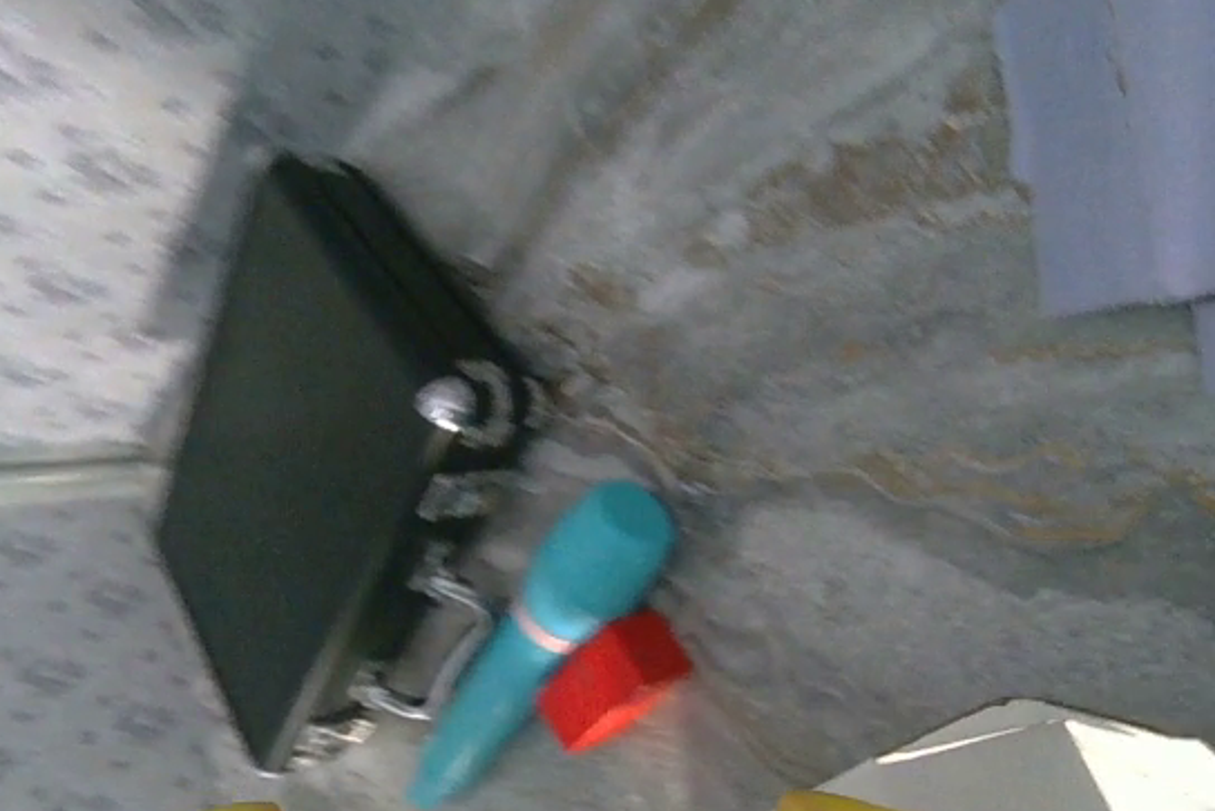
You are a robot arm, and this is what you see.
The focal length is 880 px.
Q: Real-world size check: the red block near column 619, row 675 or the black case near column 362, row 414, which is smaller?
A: The red block.
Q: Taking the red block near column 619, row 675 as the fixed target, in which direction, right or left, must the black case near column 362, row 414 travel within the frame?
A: Right.
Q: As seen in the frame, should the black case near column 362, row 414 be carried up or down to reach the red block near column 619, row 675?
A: Down.
